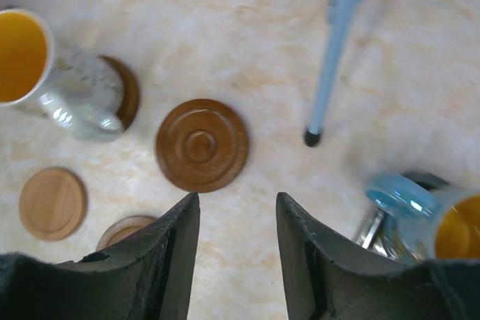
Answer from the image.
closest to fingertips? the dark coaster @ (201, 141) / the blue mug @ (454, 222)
The dark coaster.

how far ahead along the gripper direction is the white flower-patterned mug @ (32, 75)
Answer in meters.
0.173 metres.

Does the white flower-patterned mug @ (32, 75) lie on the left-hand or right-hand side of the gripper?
Left.

